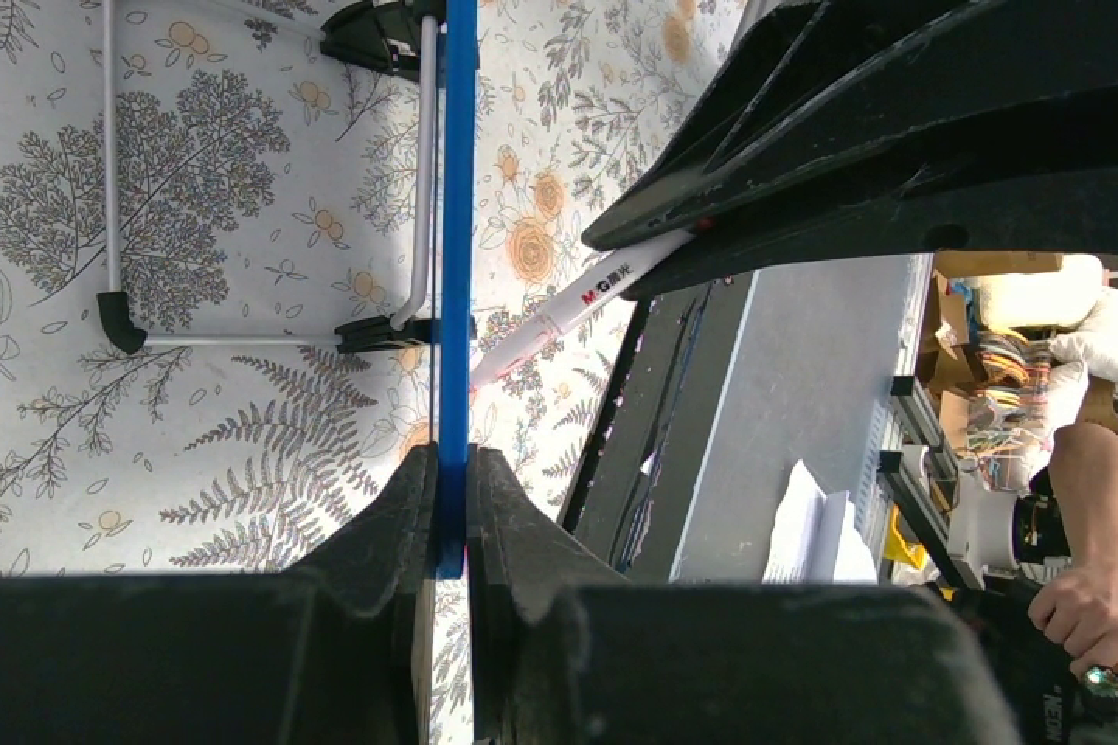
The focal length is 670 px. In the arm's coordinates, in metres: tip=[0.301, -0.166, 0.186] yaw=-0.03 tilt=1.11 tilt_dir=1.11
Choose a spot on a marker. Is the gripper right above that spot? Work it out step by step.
Marker: at (629, 263)
Spot straight below the gripper: (196, 448)
Gap right in the image ≈ 0.047 m
Gap up in the image ≈ 0.051 m
Image right, in the arm's axes = (cos(yaw), sin(yaw)) = (cos(-0.03), sin(-0.03)) = (1.000, -0.030)
Image up, in the arm's axes = (-sin(yaw), cos(yaw)) = (0.030, 1.000)
Move = gap right × image right + gap up × image up = 0.047 × (1.000, -0.030) + 0.051 × (0.030, 1.000) = (0.049, 0.050) m
Goal = tip + move = (0.301, -0.166) + (0.049, 0.050) = (0.350, -0.116) m
Distance to move = √(0.049² + 0.050²) = 0.070 m
Lined up (within 0.02 m)? 0.070 ≥ 0.02, so no
